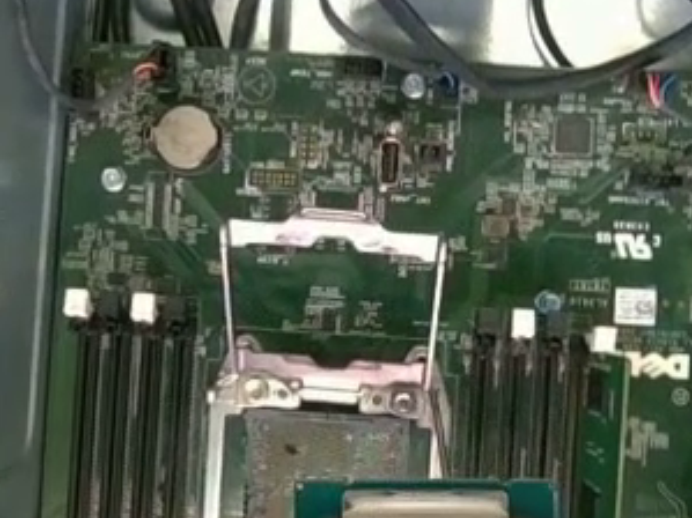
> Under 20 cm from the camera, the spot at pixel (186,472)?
no
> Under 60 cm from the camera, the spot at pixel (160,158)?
yes
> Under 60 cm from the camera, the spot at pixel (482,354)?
yes
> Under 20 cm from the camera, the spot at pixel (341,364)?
no
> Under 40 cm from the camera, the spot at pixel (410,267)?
yes
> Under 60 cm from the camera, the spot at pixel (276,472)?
yes
